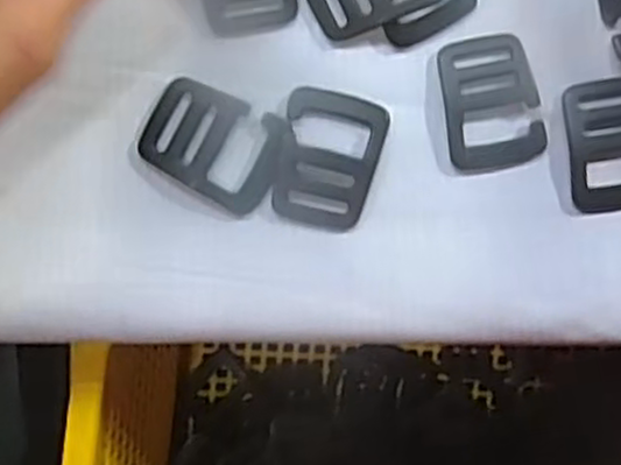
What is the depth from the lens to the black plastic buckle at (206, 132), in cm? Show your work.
Edges: (149, 116), (273, 182)
True span across the view ~ 4.5 cm
Apparent span = sqrt((273 - 149)**2 + (182 - 116)**2) = 140 px
Focal length ~ 840 px
Distance from the camera = focal length * true span / apparent span = 840 * 4.5 / 140 = 27.0 cm
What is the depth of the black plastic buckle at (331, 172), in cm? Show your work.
Edges: (343, 94), (309, 227)
True span across the view ~ 4.4 cm
Apparent span = sqrt((343 - 309)**2 + (227 - 94)**2) = 137 px
Distance from the camera = focal length * true span / apparent span = 840 * 4.4 / 137 = 27.0 cm
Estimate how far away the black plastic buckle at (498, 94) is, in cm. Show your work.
Edges: (482, 36), (500, 170)
True span across the view ~ 4.5 cm
Apparent span = sqrt((500 - 482)**2 + (170 - 36)**2) = 135 px
Distance from the camera = focal length * true span / apparent span = 840 * 4.5 / 135 = 28.0 cm
